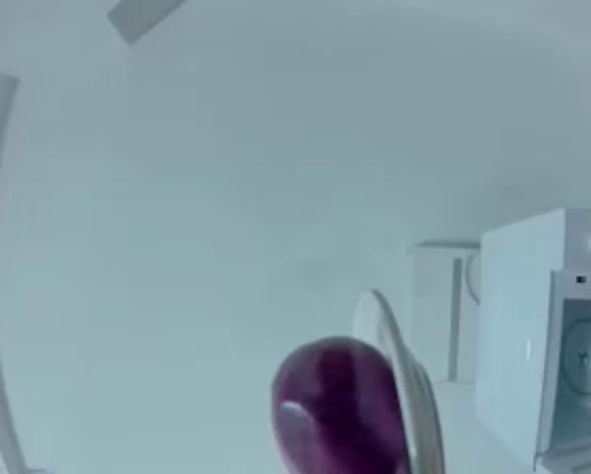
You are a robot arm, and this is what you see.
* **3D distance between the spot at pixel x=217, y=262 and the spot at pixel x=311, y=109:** 41.8 centimeters
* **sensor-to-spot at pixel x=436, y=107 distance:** 76.9 centimeters
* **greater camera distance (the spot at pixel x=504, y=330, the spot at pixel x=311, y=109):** The spot at pixel x=311, y=109
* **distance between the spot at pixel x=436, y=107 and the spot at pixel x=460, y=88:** 9.2 centimeters
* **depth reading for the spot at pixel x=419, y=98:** 77.8 centimeters
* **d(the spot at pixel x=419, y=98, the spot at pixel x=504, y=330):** 60.7 centimeters
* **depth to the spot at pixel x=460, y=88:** 76.7 centimeters
